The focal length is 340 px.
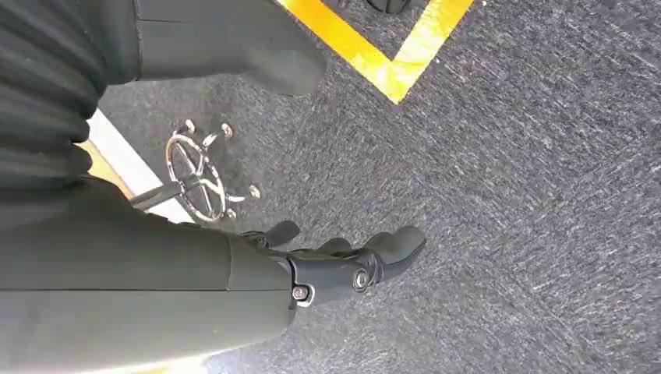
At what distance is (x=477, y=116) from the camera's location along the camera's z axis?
60.1 centimetres

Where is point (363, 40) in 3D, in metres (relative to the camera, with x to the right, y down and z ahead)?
(0.065, -0.299, 0.676)

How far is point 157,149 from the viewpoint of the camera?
4.648 ft

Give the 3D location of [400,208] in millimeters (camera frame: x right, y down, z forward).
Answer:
(161, 44, 785)

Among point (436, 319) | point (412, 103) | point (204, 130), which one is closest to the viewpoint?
point (412, 103)

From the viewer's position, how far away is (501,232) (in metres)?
0.659

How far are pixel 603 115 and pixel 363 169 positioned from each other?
0.454 meters

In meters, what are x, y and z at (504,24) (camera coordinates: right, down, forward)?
(0.271, -0.258, 0.522)

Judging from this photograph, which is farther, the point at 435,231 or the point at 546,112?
the point at 435,231

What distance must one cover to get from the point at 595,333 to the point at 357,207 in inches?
21.14

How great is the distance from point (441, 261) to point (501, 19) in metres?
0.500

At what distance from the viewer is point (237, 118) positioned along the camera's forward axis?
3.339 feet

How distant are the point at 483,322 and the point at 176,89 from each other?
3.823 ft

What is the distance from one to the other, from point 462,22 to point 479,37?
39mm

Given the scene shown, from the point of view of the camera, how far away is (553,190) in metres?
0.572

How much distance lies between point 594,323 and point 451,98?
49.3 centimetres

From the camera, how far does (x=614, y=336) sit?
1.982ft

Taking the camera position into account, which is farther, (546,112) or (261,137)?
(261,137)

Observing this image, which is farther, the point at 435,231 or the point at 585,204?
the point at 435,231

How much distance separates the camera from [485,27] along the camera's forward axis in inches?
21.23

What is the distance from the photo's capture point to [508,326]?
28.75 inches

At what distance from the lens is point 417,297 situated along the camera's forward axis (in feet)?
2.830

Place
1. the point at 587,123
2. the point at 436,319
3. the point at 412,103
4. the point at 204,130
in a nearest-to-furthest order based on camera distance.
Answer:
the point at 587,123 < the point at 412,103 < the point at 436,319 < the point at 204,130
